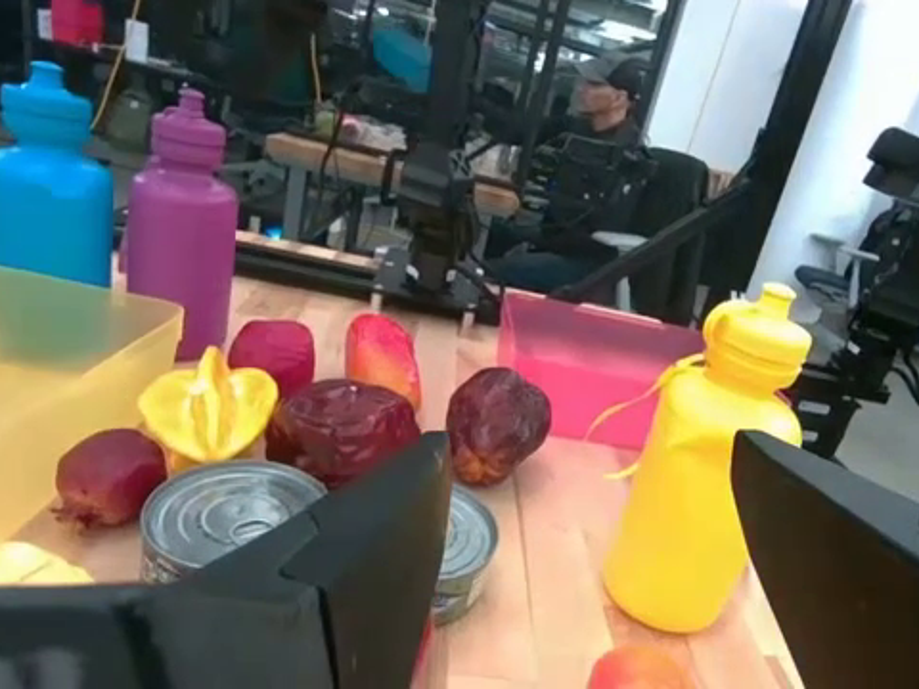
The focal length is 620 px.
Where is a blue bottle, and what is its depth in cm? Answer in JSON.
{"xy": [46, 188], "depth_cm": 40.5}
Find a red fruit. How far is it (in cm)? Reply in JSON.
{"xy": [381, 364], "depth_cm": 46.5}
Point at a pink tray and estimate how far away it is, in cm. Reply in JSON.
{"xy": [565, 333], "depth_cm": 69.4}
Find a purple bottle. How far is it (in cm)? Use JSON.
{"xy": [182, 203], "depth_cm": 44.1}
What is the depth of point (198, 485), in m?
0.308
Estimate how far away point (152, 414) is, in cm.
33.6
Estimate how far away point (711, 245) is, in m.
0.794
